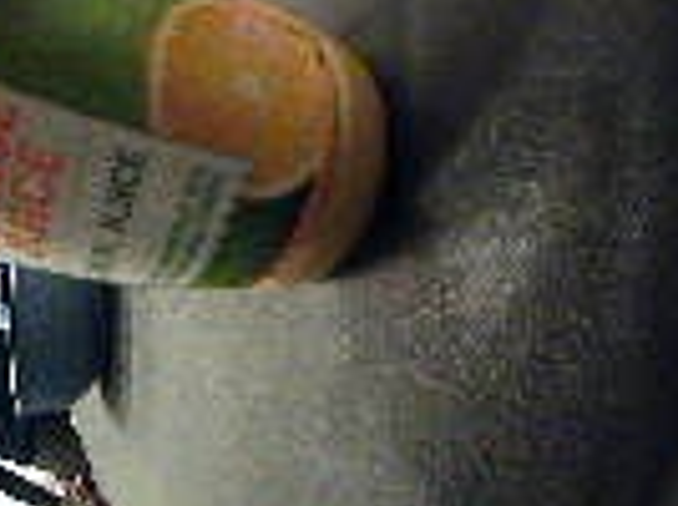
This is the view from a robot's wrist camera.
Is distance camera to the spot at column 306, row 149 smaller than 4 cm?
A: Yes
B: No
B
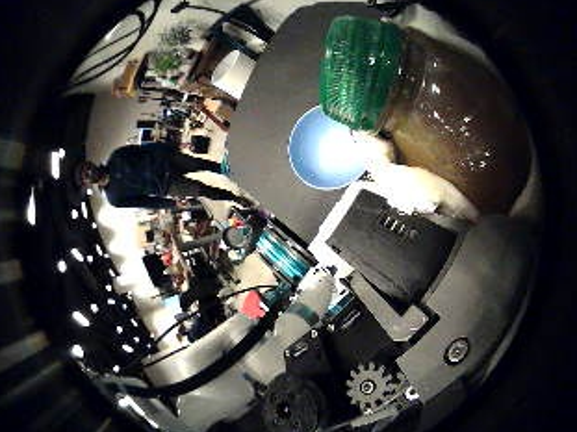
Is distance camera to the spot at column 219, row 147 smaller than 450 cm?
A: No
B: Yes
B
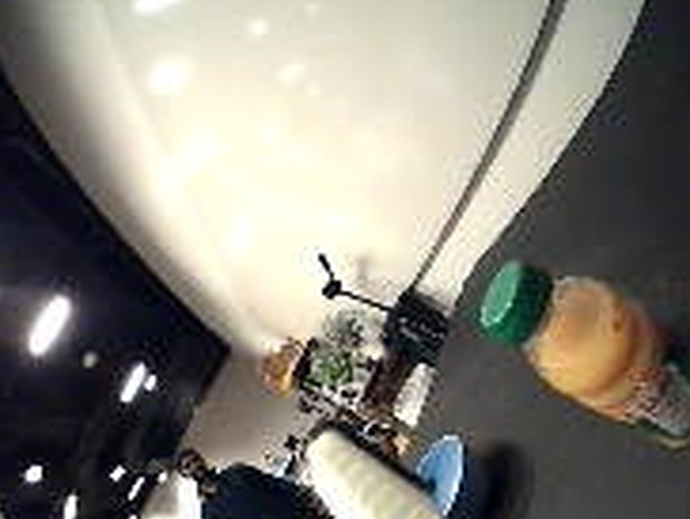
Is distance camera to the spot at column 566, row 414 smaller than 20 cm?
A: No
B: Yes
A
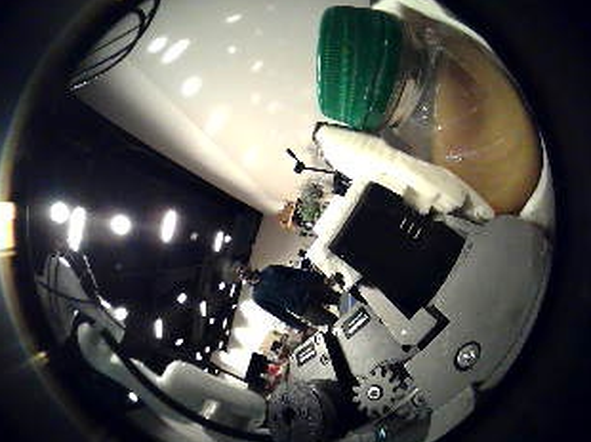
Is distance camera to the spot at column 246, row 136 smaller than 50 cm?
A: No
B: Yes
A
